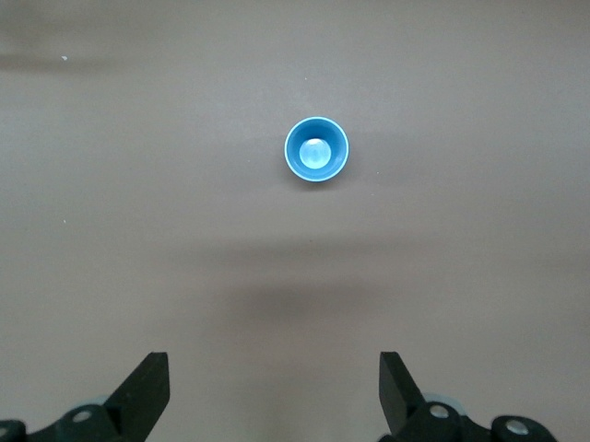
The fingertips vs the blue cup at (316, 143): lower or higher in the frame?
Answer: Lower.
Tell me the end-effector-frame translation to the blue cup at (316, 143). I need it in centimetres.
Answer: 3.8 cm right / 15.1 cm up / 38.4 cm forward.
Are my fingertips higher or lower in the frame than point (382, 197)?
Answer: Lower.
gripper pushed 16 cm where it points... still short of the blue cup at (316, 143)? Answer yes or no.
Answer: Yes.
